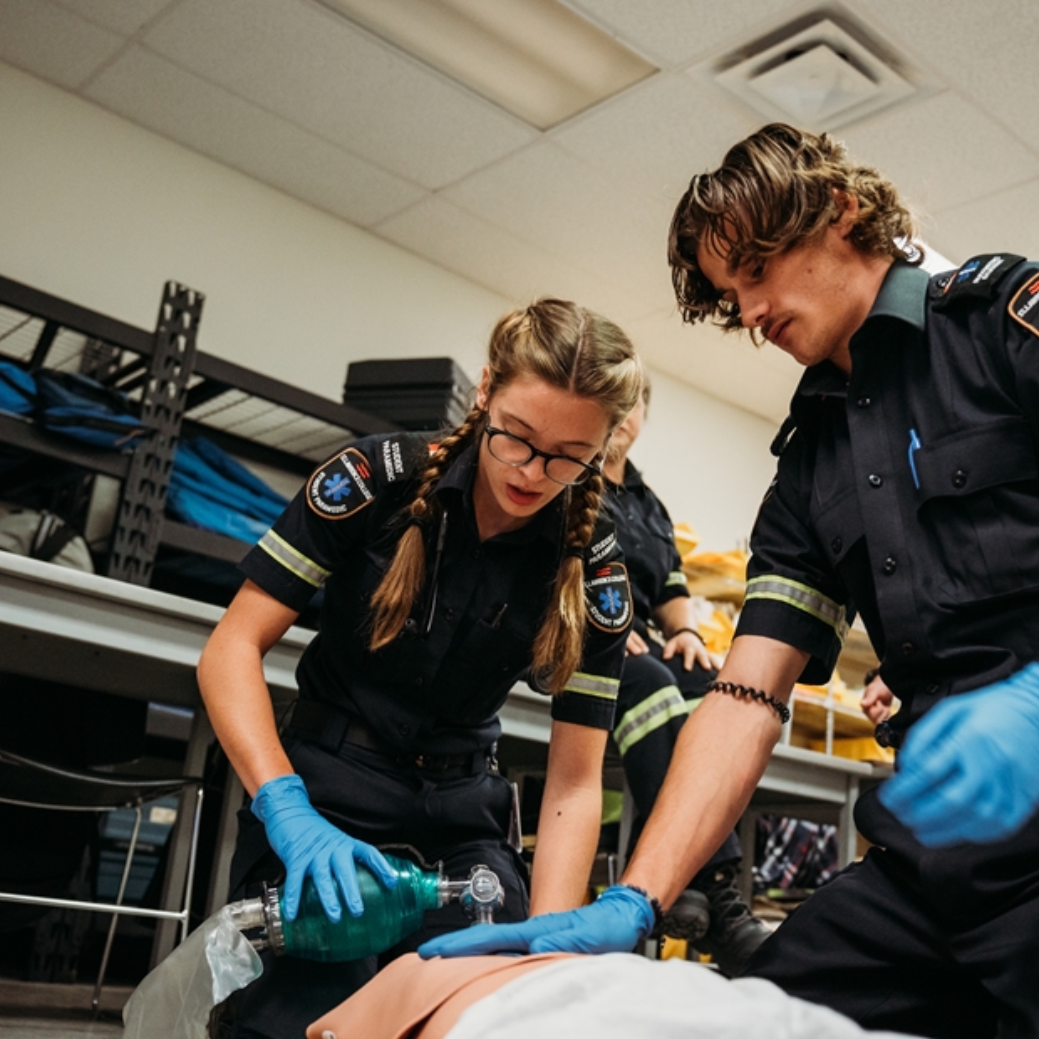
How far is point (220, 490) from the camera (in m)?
3.350
